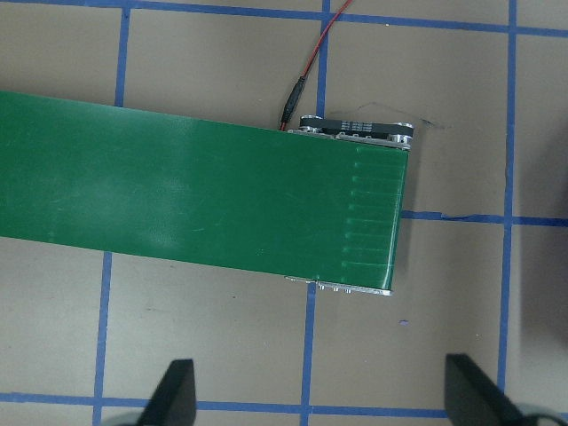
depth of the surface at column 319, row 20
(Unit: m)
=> Roughly 0.506 m
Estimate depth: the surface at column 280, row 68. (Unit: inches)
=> Roughly 19.8 in
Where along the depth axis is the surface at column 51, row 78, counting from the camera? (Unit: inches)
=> Roughly 19.4 in
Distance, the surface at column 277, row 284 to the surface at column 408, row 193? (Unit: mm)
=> Roughly 196 mm
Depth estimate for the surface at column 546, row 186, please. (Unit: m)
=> Roughly 0.511 m
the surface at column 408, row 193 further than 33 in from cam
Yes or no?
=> No
